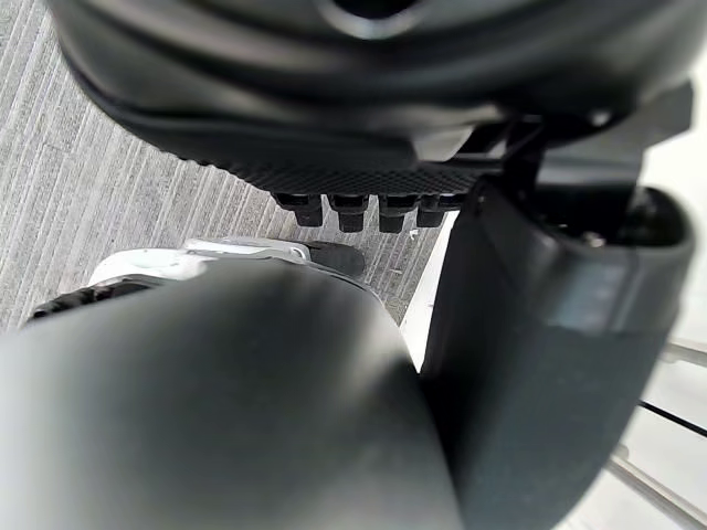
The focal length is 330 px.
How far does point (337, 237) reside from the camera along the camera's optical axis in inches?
25.27

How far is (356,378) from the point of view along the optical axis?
74mm

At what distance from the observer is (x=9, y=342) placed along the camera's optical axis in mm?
68

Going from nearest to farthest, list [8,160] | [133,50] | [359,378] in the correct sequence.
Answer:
[133,50] → [359,378] → [8,160]

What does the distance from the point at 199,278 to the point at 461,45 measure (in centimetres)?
8.9

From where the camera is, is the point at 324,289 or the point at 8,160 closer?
the point at 324,289

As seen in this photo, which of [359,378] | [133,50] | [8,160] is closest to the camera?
[133,50]

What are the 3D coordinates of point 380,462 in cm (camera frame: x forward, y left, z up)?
(6.0, -0.2, -3.3)

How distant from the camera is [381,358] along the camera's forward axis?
0.271ft

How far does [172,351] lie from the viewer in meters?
0.07

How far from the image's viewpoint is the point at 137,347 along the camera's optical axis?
7.0cm

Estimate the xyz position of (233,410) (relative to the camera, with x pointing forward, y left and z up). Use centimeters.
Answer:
(6.1, 2.5, -2.4)

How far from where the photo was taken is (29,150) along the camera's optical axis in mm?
549

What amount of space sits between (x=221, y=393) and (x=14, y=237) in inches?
30.80

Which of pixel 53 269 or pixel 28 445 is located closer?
pixel 28 445

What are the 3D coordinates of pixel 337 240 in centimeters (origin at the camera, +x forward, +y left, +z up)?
(64.2, 6.2, 8.2)

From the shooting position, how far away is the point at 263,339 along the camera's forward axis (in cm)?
7.8

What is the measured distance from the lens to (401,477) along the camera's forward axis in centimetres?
6.0

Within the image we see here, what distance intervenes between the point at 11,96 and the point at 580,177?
0.86m

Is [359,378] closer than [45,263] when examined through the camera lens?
Yes

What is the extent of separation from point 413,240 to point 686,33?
61.2cm

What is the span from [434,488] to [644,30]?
74 millimetres

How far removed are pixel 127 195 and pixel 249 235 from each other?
216 millimetres
